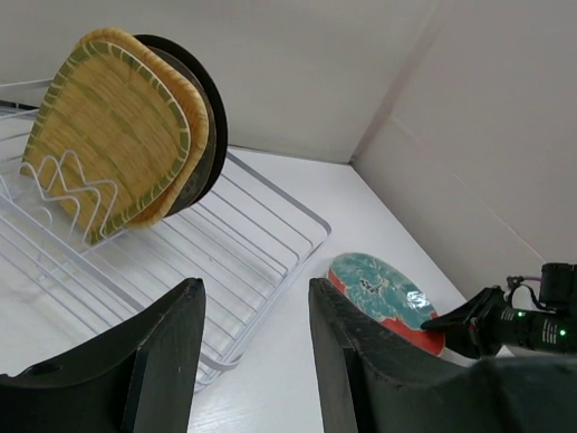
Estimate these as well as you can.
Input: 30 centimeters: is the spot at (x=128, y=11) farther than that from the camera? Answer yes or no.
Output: Yes
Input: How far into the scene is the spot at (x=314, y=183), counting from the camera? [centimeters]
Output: 94.9 centimeters
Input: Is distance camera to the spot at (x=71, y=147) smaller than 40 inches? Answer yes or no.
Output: Yes
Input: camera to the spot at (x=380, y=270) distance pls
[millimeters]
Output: 755 millimeters
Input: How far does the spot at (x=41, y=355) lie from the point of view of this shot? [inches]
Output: 15.5 inches
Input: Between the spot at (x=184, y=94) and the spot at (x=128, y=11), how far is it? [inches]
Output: 11.2 inches
